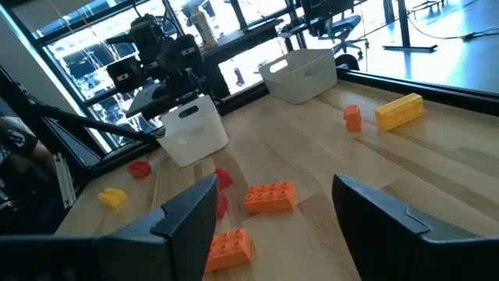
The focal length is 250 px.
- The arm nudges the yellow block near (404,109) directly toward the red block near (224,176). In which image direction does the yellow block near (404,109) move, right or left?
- Left.
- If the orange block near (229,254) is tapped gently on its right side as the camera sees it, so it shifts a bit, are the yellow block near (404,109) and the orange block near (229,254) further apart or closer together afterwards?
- Further apart.
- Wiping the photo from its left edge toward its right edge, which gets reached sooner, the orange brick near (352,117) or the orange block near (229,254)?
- The orange block.
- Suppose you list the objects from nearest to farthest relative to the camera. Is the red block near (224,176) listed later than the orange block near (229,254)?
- Yes.
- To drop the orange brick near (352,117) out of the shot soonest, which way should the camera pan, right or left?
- Left.
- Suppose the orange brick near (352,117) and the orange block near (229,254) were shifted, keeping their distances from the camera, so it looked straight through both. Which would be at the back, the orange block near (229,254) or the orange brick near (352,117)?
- The orange brick.
